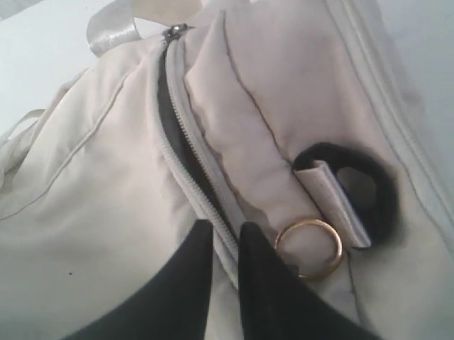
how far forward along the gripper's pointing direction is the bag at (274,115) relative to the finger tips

The along-axis distance from the fingertips to the bag at (274,115) works out to 4.4 cm.

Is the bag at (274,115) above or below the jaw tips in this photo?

In the photo, the bag at (274,115) is above the jaw tips.

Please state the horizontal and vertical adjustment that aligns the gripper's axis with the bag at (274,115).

The alignment correction needed for the bag at (274,115) in the gripper's own frame is 2.2 cm right and 3.6 cm up.

